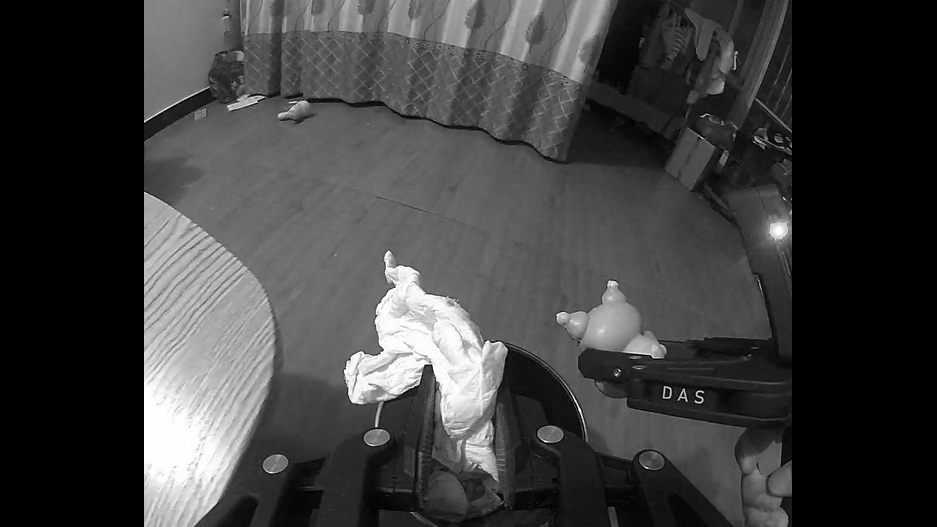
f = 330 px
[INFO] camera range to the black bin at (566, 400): 37.4 centimeters
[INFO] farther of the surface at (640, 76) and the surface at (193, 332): the surface at (640, 76)
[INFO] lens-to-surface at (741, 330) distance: 97.6 centimeters
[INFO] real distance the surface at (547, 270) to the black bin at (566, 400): 57.5 centimeters
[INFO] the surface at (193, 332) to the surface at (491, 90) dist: 154.0 centimeters
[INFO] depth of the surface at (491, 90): 139.4 centimeters
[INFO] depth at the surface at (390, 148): 124.8 centimeters
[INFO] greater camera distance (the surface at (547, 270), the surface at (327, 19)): the surface at (327, 19)
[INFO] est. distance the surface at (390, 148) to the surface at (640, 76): 207.4 centimeters
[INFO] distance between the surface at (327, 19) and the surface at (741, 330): 234.6 centimeters
